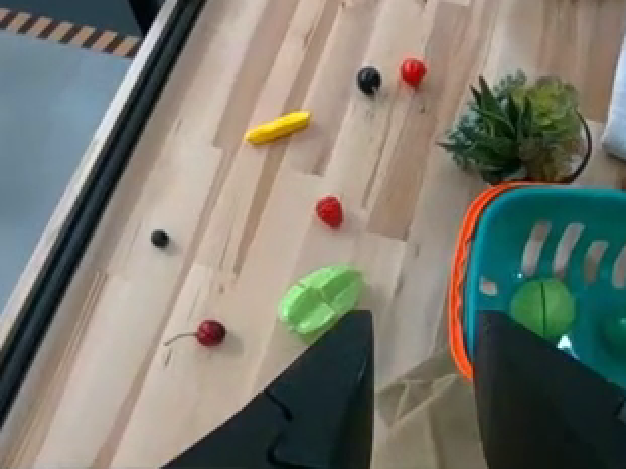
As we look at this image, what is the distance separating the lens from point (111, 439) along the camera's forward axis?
0.53 meters

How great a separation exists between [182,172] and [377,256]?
0.669 feet

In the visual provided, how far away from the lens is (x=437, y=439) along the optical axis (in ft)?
1.58

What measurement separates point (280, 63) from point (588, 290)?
0.38 meters

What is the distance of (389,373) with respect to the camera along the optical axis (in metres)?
0.54

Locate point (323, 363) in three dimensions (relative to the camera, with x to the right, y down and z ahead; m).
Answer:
(0.001, 0.016, 0.084)

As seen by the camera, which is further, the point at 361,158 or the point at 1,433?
the point at 361,158

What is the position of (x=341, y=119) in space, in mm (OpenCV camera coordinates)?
(29, -114, 647)

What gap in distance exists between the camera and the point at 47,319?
0.57m

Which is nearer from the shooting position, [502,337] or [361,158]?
[502,337]

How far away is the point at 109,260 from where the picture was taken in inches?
23.56

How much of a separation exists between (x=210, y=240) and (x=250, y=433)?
541 mm

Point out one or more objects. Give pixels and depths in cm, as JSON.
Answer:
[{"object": "cherry", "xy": [206, 335], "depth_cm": 55.1}]

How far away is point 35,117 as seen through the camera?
177.3cm

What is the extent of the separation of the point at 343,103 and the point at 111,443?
1.224 ft

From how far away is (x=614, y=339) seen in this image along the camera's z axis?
1.646 ft

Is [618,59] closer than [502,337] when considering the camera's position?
No

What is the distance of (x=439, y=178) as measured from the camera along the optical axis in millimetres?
612
